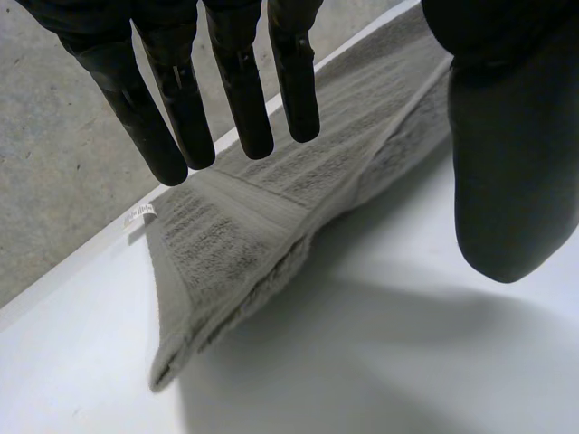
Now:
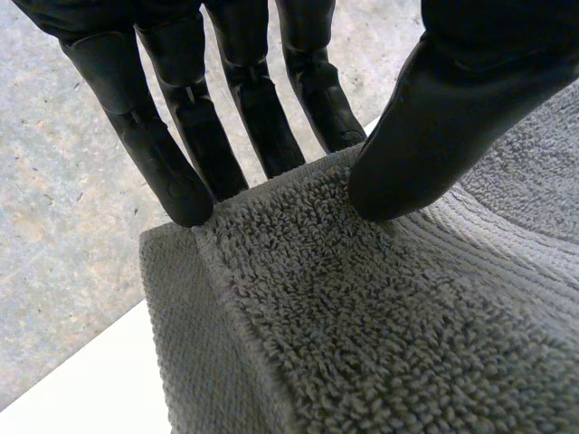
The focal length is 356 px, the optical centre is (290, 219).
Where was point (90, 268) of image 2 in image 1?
[42, 214]
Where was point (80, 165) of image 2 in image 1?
[26, 129]
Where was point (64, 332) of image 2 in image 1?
[24, 264]
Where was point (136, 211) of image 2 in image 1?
[78, 166]
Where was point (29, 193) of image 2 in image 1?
out of view
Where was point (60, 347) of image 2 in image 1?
[21, 277]
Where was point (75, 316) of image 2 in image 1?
[33, 252]
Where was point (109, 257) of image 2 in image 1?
[58, 204]
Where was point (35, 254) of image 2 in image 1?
out of view
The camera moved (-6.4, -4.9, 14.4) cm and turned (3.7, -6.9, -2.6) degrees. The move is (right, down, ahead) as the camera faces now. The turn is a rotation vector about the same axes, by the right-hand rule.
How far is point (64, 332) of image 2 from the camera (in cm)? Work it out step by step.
Match in image 1: (24, 264)
Lens distortion: small
Corrected for the turn = (24, 264) rotated by (-3.7, 6.9, 2.6) degrees = (82, 273)
Parallax in y = 273 - 332 = -59 px
Pixels from centre = 273 - 219 = 54 px
Depth = (focal length * move down - pixels from centre * move ahead) / parallax = (356 * (-4.9) - 54 * 14.4) / (-59) = (-1744.4 - 777.6) / (-59) = -2522 / (-59) = 42.7 cm
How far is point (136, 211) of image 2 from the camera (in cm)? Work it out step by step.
Match in image 1: (78, 166)
Lens distortion: small
Corrected for the turn = (78, 166) rotated by (-3.7, 6.9, 2.6) degrees = (136, 184)
Parallax in y = 184 - 211 = -27 px
Pixels from centre = 184 - 219 = -35 px
Depth = (focal length * move down - pixels from centre * move ahead) / parallax = (356 * (-4.9) - (-35) * 14.4) / (-27) = (-1744.4 - (-504)) / (-27) = -1240.4 / (-27) = 45.9 cm
